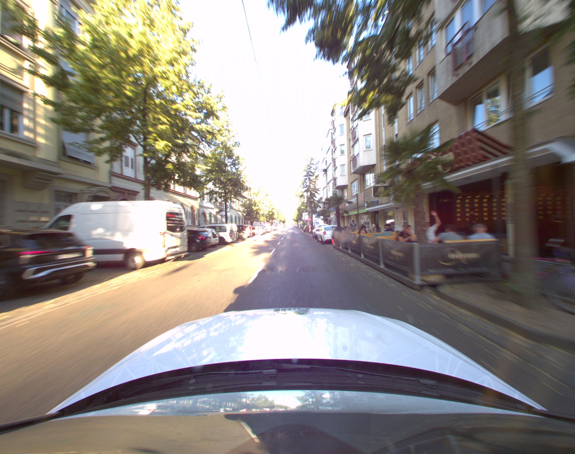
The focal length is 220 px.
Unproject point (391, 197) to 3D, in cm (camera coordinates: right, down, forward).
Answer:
(283, -81, 602)

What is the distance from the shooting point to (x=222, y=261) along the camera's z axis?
9.79 meters

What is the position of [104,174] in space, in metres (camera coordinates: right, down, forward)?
(-11.99, -3.38, 14.54)

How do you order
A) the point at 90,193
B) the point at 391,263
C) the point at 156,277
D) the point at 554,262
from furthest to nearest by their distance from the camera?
1. the point at 90,193
2. the point at 156,277
3. the point at 391,263
4. the point at 554,262

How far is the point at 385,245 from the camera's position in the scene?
6.56m

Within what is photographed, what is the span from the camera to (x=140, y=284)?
6367 millimetres

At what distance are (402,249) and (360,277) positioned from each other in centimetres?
143

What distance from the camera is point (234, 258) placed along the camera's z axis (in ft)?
36.1

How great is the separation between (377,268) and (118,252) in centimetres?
935

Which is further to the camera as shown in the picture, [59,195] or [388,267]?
[59,195]

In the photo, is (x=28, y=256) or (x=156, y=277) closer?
(x=28, y=256)

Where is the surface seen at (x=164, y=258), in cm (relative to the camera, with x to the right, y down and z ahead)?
(-562, 144, 1015)

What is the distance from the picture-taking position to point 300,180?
40.9m

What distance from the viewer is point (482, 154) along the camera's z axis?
317 inches

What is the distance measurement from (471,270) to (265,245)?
13.9 m

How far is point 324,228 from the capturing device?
59.6ft

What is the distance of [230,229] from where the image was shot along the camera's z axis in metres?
19.3

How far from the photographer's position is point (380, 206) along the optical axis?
15.8 meters

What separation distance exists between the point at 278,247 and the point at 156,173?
8585 mm

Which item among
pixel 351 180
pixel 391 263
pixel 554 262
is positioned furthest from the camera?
pixel 351 180

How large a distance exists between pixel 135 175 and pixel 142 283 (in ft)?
48.1

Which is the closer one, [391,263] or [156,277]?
[391,263]

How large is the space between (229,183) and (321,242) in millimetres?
13867
